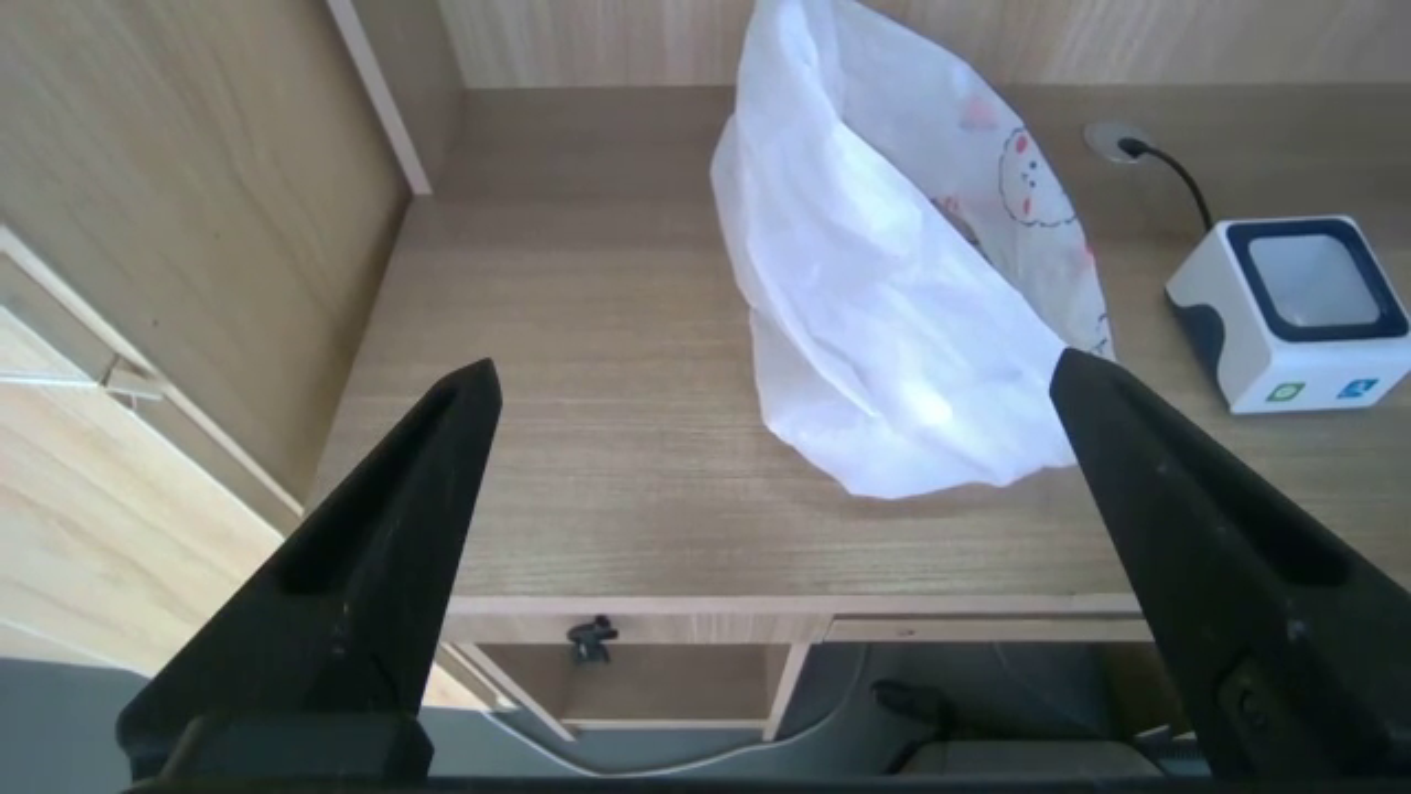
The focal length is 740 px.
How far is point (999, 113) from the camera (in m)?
0.489
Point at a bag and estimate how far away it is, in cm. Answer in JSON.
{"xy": [913, 334], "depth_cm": 38.3}
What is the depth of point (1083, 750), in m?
0.988
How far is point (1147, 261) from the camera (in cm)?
52.3
